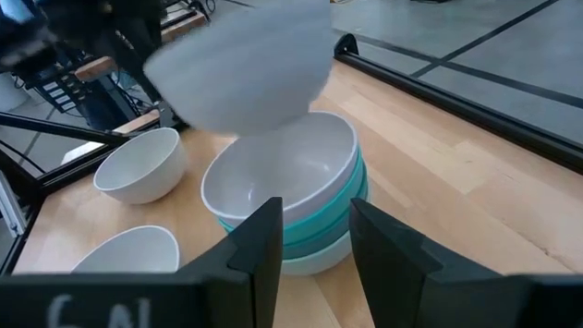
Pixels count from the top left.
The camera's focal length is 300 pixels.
The camera depth at pixel (99, 42) is 9 in.
The z-distance from the camera to pixel (550, 69) is 73 in.
Relative to the camera, pixel (387, 261) sits at a depth of 3 in.
The camera sees pixel (402, 116) at a depth of 18 in.
The direct distance between pixel (99, 42) and pixel (498, 127) works out to 17 in.
Pixel (538, 26) sits 89 in from the camera.
Looking through the camera, pixel (375, 35) is about 122 in away.
Relative to the camera, pixel (498, 127) sits at a depth of 15 in.
